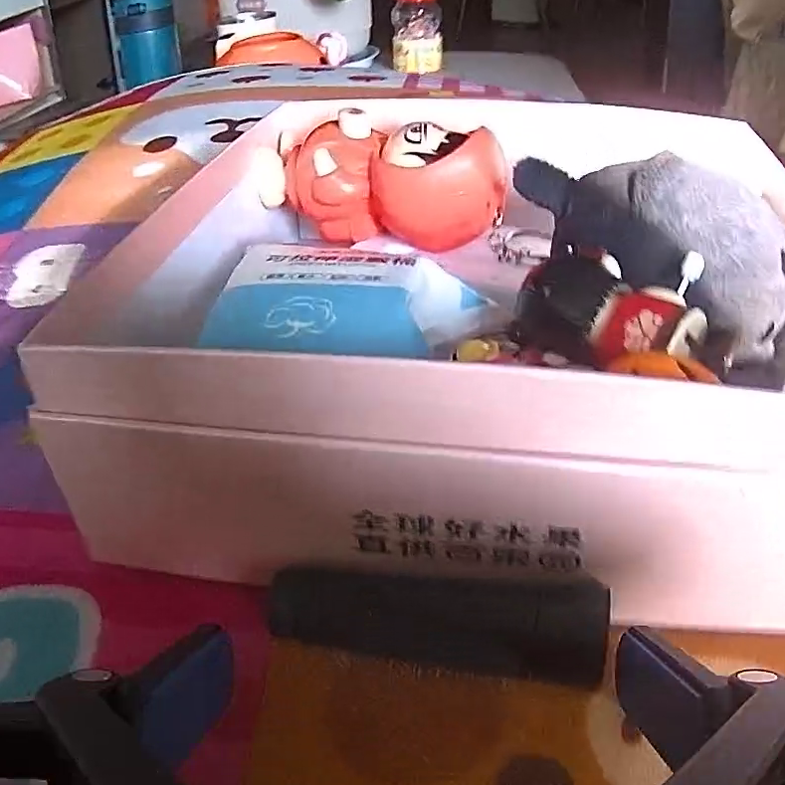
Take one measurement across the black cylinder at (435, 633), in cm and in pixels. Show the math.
True span ≈ 2.1 cm
Edge pixels: (431, 668), (442, 575)
Apparent span = sqrt((442 - 431)^2 + (668 - 575)^2) = 94 px
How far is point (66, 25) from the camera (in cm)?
203.9
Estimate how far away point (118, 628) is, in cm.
16.9
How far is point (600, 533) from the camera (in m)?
0.14
